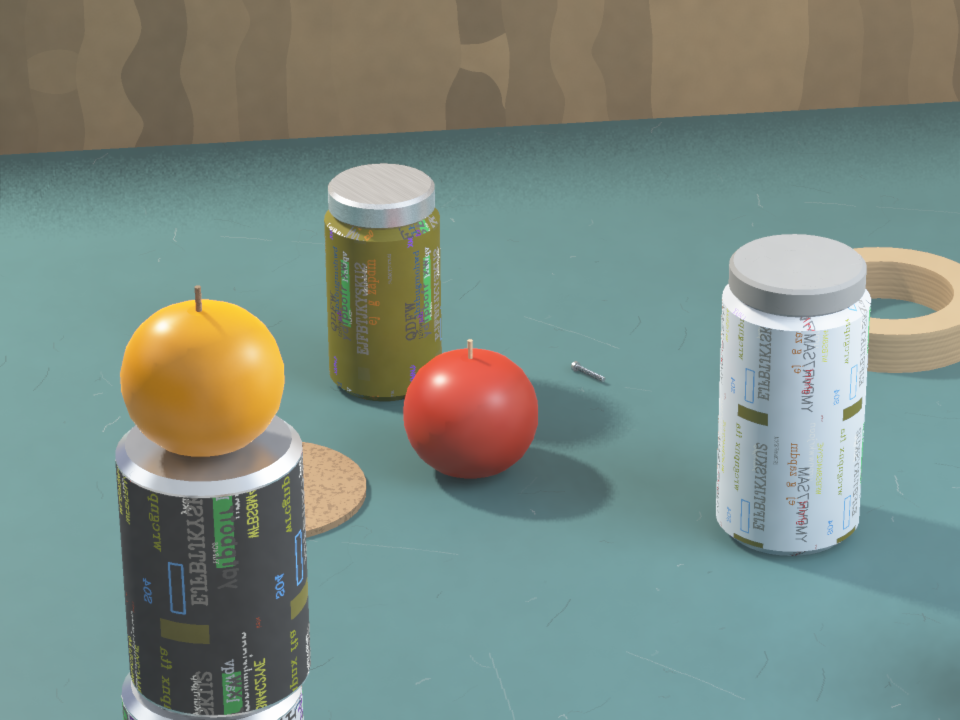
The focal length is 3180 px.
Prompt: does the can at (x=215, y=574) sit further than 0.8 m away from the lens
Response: yes

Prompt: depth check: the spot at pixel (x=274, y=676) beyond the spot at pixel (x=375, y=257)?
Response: no

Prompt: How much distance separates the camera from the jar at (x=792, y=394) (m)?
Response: roughly 1.55 m

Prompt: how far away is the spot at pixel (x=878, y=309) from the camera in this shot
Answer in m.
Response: roughly 1.85 m

